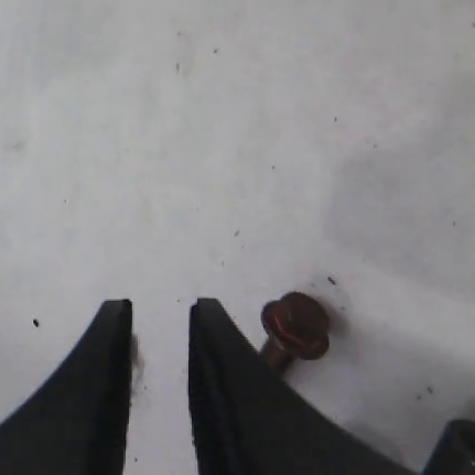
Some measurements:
The breadth of the bolt at (297, 321) is about 16 millimeters.
The distance between the camera and the bolt at (297, 321) comes out to 149 millimeters.
